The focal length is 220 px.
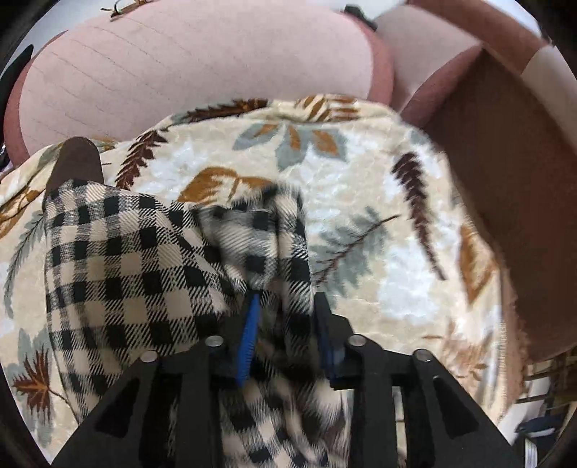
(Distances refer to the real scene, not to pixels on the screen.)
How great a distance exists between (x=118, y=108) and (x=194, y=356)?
338mm

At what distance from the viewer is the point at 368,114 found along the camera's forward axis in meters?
0.332

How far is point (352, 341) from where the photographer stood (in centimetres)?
7.5

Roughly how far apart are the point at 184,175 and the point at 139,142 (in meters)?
0.115

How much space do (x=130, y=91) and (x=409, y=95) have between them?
54.7 centimetres

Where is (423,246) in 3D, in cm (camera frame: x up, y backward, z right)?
(-0.6, -27.1, 19.2)

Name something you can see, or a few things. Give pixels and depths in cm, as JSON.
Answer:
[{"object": "cream leaf-patterned plush blanket", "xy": [379, 223], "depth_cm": 26.3}]

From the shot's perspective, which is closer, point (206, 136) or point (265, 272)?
point (265, 272)

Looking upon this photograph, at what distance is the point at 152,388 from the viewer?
0.164 ft

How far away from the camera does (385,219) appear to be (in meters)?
0.270

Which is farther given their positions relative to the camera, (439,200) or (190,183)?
(439,200)

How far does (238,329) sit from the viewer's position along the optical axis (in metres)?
0.085

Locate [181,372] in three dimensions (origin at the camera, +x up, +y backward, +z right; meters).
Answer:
(-0.046, -0.063, -0.037)

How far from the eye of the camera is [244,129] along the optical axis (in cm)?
27.4

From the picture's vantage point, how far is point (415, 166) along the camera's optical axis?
31.4 cm

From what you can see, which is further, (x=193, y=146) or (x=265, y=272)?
(x=193, y=146)

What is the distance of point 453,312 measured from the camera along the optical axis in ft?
0.760

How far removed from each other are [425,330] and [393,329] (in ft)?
0.152
